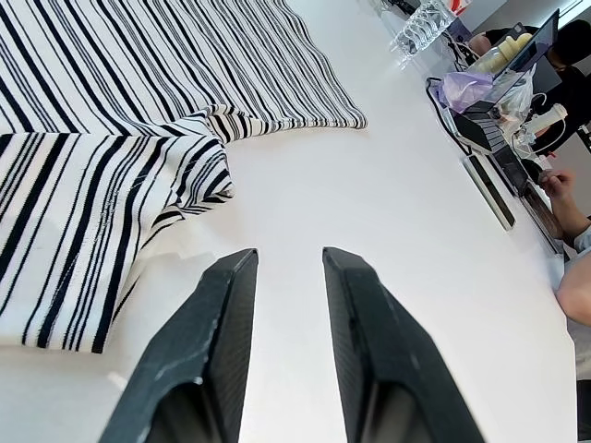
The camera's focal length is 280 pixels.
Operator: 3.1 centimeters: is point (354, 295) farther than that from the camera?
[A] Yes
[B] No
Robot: [A]
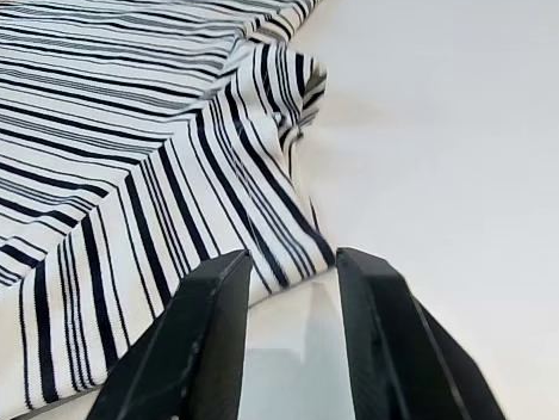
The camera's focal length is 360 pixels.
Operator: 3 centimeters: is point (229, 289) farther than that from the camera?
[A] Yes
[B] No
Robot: [A]
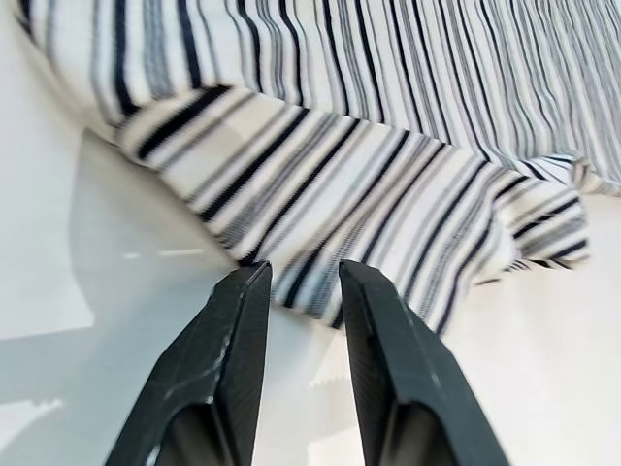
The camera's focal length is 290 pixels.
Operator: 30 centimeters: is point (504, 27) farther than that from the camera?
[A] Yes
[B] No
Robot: [B]
